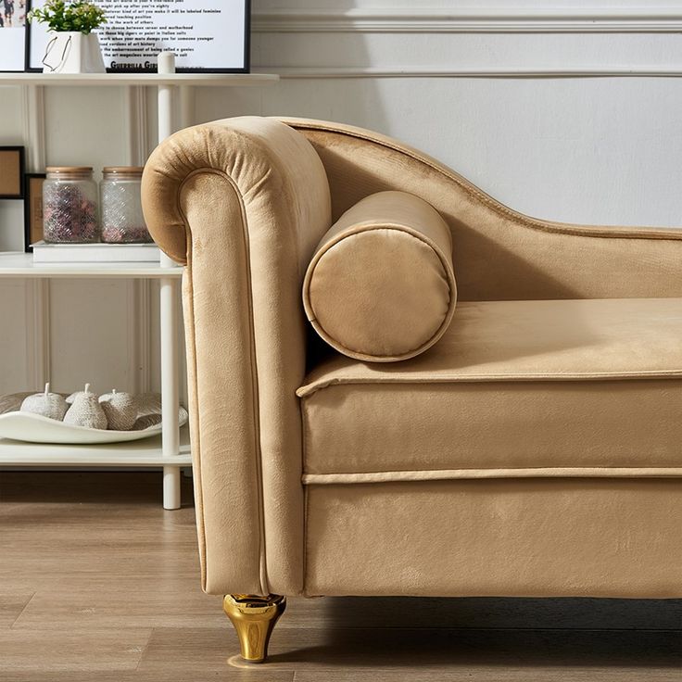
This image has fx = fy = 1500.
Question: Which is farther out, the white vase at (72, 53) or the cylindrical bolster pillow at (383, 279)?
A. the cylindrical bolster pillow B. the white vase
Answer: B. the white vase

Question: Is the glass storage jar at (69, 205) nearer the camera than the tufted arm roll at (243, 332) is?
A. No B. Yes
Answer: A. No

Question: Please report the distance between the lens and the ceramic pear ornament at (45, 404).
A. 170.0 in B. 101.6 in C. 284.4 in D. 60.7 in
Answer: B. 101.6 in

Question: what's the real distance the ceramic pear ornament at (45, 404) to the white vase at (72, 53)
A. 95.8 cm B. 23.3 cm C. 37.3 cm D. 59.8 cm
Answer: D. 59.8 cm

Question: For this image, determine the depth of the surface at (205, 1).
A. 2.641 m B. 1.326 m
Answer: A. 2.641 m

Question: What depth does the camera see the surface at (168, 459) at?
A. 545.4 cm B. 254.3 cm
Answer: B. 254.3 cm

